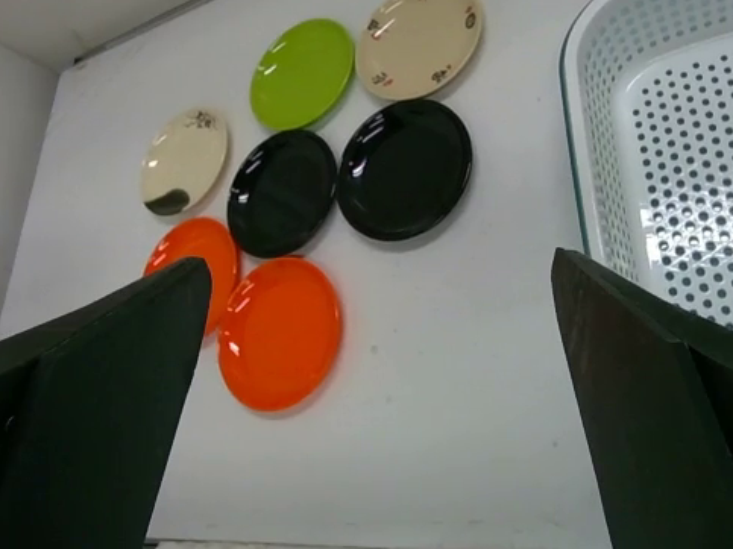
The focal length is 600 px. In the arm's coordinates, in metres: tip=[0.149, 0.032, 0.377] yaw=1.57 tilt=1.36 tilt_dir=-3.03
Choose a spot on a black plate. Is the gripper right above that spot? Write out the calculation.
Black plate: pixel (405, 163)
Where the gripper would land: (631, 406)
Offset right in the picture ≈ -0.171 m
Offset up in the picture ≈ 0.239 m
Picture right, in the arm's axes = (cos(yaw), sin(yaw)) = (cos(1.57), sin(1.57)) = (0.001, 1.000)
Picture up, in the arm's axes = (-sin(yaw), cos(yaw)) = (-1.000, 0.001)
Move = offset right × picture right + offset up × picture up = -0.171 × (0.001, 1.000) + 0.239 × (-1.000, 0.001) = (-0.239, -0.171) m
Target = tip + move = (0.149, 0.032) + (-0.239, -0.171) = (-0.090, -0.139) m
Length of the move = √((-0.239)² + (-0.171)²) = 0.294 m
Lined up (within 0.02 m)? 0.294 ≥ 0.02, so no
